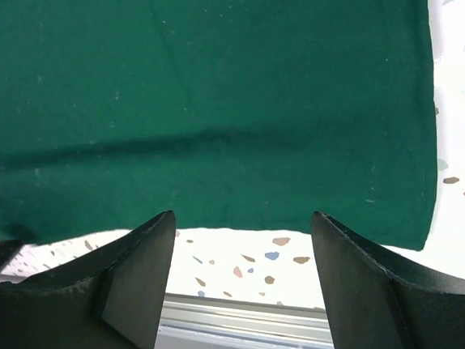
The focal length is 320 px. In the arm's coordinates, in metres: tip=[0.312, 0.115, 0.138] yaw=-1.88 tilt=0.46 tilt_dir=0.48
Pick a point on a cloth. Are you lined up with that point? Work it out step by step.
Cloth: at (256, 105)
Going straight down, the gripper lands at: (298, 122)
Offset right in the picture: about -0.035 m
Offset up in the picture: about 0.010 m
Picture right, in the arm's axes = (cos(yaw), sin(yaw)) = (cos(-1.88), sin(-1.88)) = (-0.304, -0.953)
Picture up, in the arm's axes = (-sin(yaw), cos(yaw)) = (0.953, -0.304)
Move = offset right * picture right + offset up * picture up = -0.035 * (-0.304, -0.953) + 0.010 * (0.953, -0.304) = (0.020, 0.030) m
New position = tip + move = (0.312, 0.115) + (0.020, 0.030) = (0.332, 0.145) m
Distance to move = sqrt(0.020^2 + 0.030^2) = 0.036 m
Lined up (within 0.02 m)? 0.036 >= 0.02, so no
